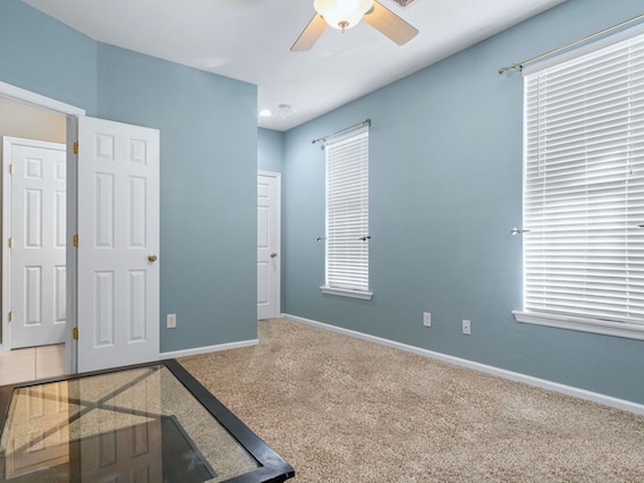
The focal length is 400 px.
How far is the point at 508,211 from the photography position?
10.2 feet

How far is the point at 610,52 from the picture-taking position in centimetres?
257

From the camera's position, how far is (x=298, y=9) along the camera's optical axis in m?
2.81

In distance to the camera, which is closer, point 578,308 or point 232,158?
point 578,308

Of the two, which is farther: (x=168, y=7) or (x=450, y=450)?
(x=168, y=7)

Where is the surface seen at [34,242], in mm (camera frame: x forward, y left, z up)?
(4157, 3044, -5)

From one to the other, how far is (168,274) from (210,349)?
0.85 metres

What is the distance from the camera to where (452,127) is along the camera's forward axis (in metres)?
3.51

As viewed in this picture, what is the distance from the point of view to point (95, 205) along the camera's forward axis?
319 centimetres

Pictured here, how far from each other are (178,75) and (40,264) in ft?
8.20

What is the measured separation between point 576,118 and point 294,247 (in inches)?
147

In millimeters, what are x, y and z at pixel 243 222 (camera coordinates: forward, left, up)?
(4122, 825, 196)

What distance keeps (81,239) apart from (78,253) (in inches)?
4.3

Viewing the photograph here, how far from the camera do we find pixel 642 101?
2428mm

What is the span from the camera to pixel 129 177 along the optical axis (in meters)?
3.35

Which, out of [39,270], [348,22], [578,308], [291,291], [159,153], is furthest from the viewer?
[291,291]

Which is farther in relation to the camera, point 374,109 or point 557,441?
point 374,109

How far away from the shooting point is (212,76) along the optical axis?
3.91 m

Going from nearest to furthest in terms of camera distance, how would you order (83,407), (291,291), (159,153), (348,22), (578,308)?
(83,407) < (348,22) < (578,308) < (159,153) < (291,291)

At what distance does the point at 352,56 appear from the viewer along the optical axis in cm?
353

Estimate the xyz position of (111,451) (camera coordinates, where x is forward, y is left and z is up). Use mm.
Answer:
(1438, 769, -769)

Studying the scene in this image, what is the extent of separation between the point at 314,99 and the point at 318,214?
4.74 ft

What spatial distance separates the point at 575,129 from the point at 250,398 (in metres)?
2.90
